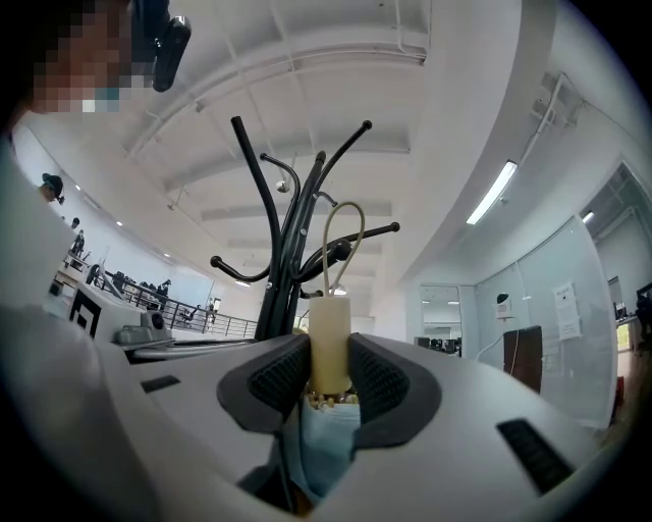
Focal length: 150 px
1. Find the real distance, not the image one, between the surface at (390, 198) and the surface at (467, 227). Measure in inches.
59.1
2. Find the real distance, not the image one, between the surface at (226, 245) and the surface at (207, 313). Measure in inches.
110.3
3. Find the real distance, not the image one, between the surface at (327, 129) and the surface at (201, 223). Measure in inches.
188.9
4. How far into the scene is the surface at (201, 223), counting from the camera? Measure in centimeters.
411.6
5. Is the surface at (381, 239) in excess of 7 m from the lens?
No.
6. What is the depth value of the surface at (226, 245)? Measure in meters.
4.985
